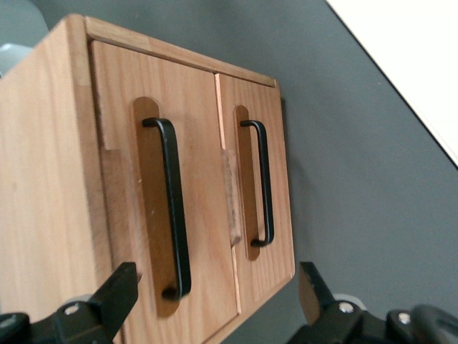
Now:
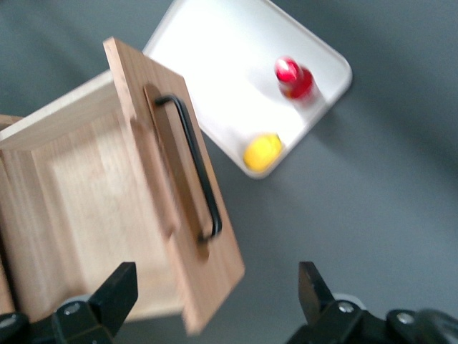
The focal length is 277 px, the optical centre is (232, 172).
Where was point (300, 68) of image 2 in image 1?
out of view
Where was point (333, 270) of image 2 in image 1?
out of view
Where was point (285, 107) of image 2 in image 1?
out of view
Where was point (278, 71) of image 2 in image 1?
out of view
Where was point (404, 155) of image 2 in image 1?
out of view
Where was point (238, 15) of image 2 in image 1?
out of view
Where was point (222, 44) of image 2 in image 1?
out of view
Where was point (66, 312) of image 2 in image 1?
on the gripper
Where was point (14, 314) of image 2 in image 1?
on the gripper
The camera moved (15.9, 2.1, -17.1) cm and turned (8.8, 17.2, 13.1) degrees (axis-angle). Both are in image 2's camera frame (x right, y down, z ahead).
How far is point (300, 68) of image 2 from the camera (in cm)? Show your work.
In image 1: out of view, so can't triangulate
Depth by eye ≈ 38.9 cm
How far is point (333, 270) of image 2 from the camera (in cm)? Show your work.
In image 1: out of view, so can't triangulate
Depth by eye ≈ 51.1 cm
